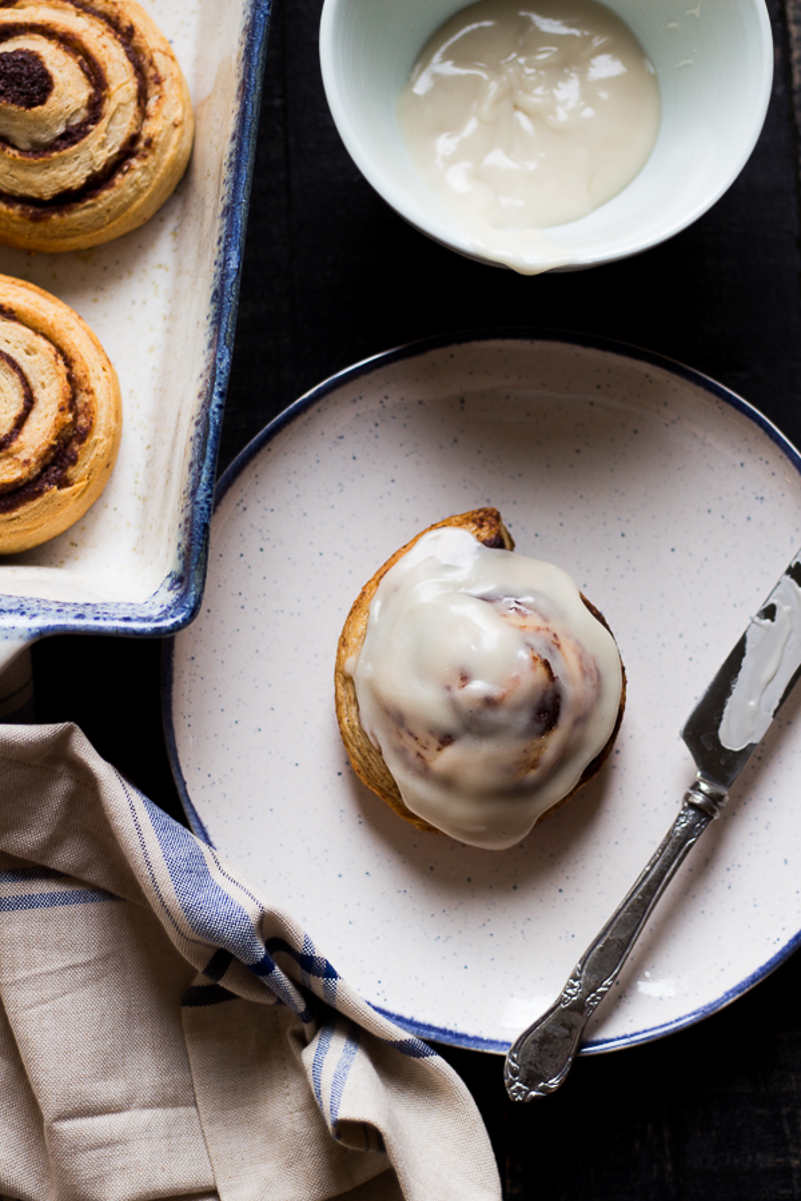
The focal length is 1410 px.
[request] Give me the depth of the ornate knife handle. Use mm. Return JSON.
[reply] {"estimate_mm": 379}
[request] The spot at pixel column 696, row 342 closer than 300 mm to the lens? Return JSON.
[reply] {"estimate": false}
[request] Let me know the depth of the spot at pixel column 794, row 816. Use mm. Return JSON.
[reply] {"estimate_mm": 391}
